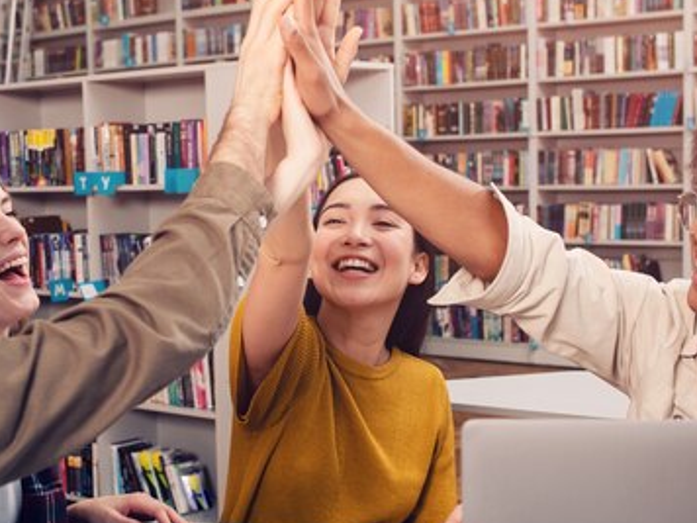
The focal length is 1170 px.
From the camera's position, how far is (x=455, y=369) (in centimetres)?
693

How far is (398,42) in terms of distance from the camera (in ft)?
24.6

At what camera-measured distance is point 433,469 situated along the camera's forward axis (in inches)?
78.4

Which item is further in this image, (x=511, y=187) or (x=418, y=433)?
(x=511, y=187)

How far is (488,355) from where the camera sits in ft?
23.7

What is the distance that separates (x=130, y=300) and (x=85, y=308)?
45 mm

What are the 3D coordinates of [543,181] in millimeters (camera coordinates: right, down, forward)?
(1162, -482, 7190)

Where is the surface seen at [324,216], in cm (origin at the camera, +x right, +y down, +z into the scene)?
(-5, -8, 212)

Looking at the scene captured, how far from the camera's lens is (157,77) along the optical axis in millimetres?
4150

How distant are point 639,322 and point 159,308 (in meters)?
0.86

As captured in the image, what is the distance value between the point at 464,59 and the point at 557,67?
58 cm

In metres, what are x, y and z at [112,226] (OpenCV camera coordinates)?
(-0.89, -0.13, 4.35)

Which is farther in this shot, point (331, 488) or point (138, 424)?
point (138, 424)

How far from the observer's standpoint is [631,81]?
7187 mm

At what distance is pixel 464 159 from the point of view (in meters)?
7.42

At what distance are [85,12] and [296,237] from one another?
7388mm

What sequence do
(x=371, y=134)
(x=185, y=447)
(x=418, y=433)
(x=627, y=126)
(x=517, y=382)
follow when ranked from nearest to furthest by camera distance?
(x=371, y=134)
(x=418, y=433)
(x=517, y=382)
(x=185, y=447)
(x=627, y=126)

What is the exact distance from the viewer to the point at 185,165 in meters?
4.09

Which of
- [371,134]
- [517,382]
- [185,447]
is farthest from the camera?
[185,447]

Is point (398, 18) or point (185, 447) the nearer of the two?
point (185, 447)

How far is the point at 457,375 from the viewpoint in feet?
21.9

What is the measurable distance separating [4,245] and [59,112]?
9.30ft

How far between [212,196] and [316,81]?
0.39 meters
